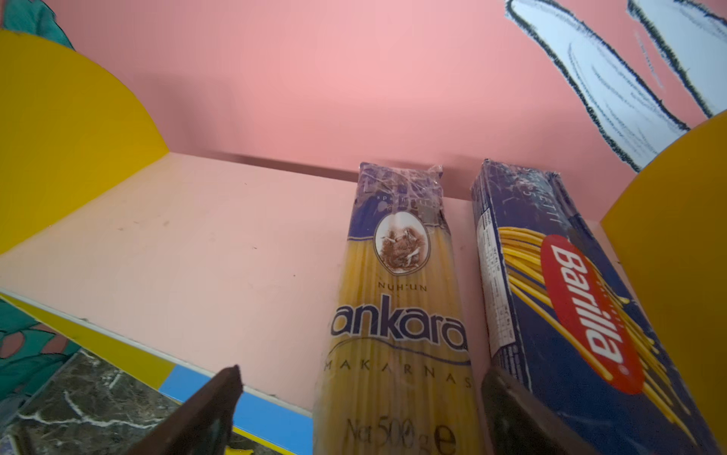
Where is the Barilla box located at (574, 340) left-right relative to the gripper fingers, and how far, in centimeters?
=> 9.4 right
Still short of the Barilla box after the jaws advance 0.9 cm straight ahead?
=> Yep.
